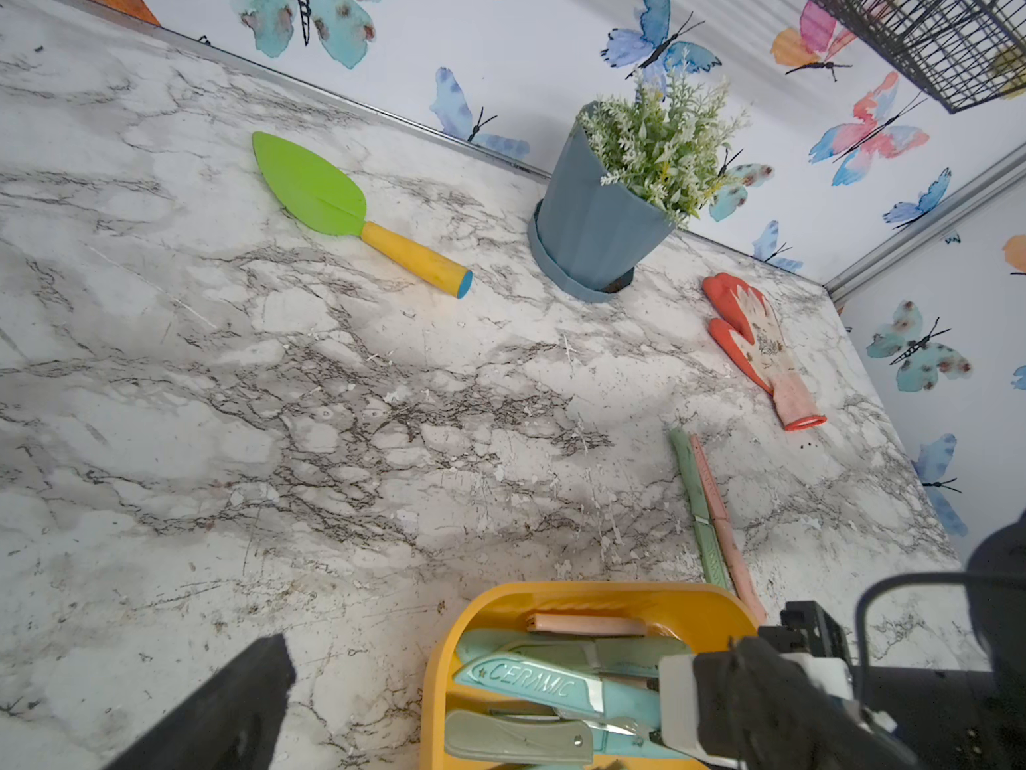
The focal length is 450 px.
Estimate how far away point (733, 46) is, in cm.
50.9
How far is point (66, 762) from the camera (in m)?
0.20
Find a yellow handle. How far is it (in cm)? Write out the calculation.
Pixel: (429, 264)
Opposite edges: (362, 230), (469, 287)
Apparent span = sqrt((469 - 362)^2 + (287 - 230)^2) = 121 px
Real span ≈ 10.7 cm
Depth = focal length * real span / apparent span = 450 * 10.7 / 121 = 39.8 cm
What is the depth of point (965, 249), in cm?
70.4
